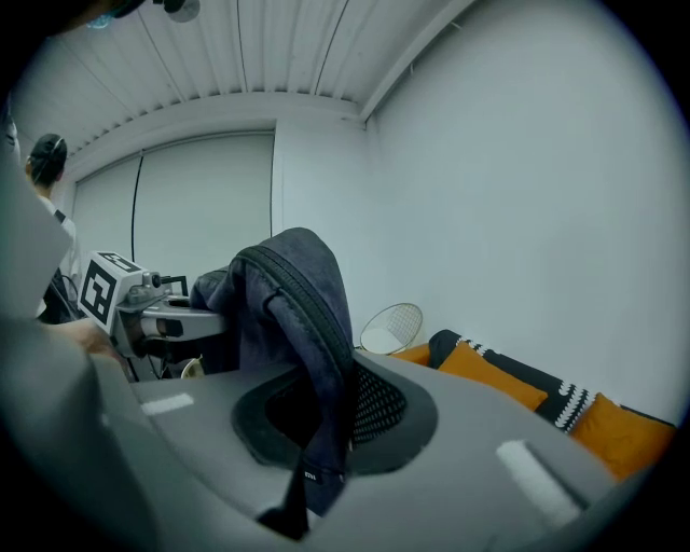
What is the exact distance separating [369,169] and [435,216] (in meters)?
1.10

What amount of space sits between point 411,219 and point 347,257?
750mm

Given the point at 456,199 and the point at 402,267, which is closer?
the point at 456,199

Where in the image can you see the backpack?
(286,303)

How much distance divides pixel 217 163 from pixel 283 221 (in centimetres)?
113.8

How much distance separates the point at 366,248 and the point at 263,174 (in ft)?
4.70

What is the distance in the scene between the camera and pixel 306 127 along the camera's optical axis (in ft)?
4.99

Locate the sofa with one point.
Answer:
(519, 388)

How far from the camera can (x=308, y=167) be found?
1575mm

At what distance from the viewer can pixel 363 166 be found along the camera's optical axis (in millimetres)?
1723

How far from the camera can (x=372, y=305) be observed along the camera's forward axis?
72.52 inches

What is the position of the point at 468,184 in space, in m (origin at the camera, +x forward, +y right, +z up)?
(0.804, 0.796, 0.550)

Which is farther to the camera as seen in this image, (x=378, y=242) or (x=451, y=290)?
(x=378, y=242)

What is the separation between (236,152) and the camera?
1.44m

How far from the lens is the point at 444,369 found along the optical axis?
2.476 ft

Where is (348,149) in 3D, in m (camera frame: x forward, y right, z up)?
(1.666, 0.074, 1.457)

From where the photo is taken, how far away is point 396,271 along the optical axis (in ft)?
5.10

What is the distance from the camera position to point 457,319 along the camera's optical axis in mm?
948

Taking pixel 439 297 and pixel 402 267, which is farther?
pixel 402 267
